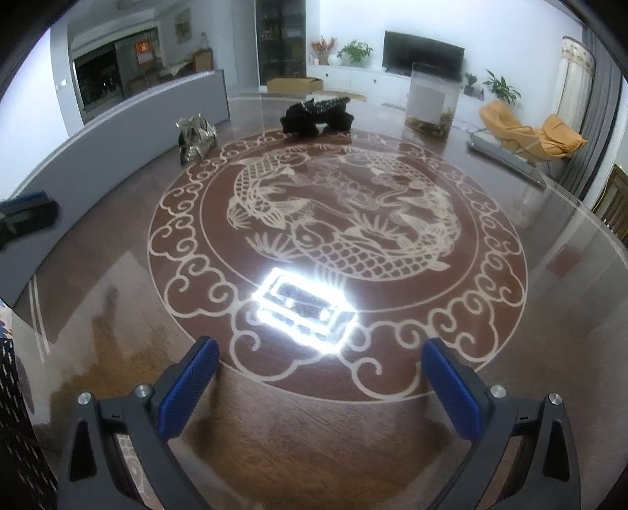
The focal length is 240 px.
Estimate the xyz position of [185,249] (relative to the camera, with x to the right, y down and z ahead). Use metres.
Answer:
(-0.103, -0.015, 0.168)

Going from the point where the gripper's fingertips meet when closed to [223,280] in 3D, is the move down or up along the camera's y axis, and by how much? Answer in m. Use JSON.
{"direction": "up", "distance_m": 0.029}

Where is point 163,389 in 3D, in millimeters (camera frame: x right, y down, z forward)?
(-56, 44, 67)

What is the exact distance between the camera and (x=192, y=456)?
84 mm

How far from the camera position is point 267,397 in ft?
0.35

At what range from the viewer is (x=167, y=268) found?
0.16 m

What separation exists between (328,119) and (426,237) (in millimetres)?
224

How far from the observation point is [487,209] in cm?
20.8

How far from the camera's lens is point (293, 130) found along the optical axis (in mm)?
281

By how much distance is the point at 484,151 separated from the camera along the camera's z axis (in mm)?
301

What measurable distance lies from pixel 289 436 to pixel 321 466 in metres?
0.02

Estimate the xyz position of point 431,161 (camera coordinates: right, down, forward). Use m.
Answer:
(0.145, -0.138, 0.264)

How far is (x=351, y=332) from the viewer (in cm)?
13.1

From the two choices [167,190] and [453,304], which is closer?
[453,304]

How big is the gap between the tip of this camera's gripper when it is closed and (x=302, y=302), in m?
0.02

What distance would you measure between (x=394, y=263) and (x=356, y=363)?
7.5 centimetres

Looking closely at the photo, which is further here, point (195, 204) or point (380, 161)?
point (380, 161)

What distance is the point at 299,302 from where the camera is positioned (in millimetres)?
142

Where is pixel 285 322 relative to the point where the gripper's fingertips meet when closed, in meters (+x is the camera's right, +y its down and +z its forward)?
(-0.020, -0.006, 0.005)

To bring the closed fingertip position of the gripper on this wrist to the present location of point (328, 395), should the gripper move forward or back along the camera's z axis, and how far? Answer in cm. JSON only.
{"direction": "back", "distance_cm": 2.0}

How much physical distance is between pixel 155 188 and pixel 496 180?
44.5cm

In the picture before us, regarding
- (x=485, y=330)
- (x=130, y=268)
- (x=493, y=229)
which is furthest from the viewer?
(x=493, y=229)

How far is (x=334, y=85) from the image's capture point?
90.70 inches

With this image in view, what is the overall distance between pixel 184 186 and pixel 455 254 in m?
0.27

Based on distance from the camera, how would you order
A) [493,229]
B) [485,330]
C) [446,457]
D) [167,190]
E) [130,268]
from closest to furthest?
[446,457]
[485,330]
[130,268]
[493,229]
[167,190]

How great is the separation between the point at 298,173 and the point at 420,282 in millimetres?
157

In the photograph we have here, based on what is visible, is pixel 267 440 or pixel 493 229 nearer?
pixel 267 440
